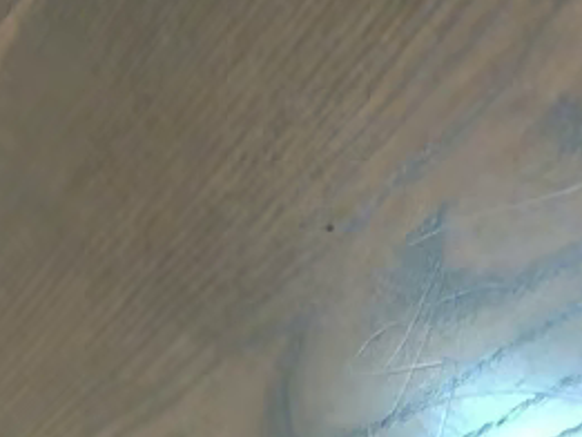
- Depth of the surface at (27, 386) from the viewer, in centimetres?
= 35.3
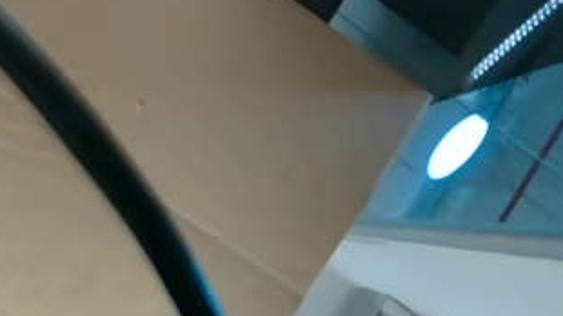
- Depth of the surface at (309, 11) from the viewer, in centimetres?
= 103.8
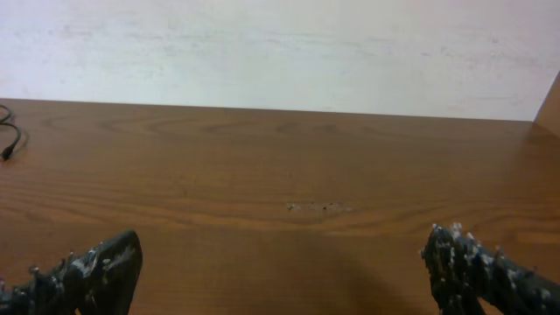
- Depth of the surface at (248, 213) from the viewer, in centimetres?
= 34.4
